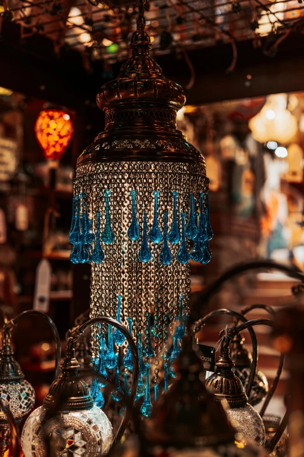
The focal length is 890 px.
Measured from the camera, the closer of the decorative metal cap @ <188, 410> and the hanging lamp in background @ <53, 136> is the decorative metal cap.
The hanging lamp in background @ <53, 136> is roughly 0.1 meters across.
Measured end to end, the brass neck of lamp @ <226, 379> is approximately 0.1 meters.
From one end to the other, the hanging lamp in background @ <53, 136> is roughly 0.2 meters.
